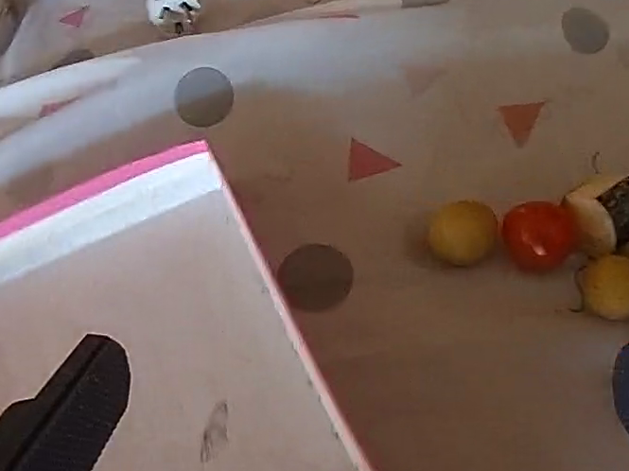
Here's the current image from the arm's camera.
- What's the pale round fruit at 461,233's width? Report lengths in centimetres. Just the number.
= 2.8
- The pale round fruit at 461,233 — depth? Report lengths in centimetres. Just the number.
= 22.6
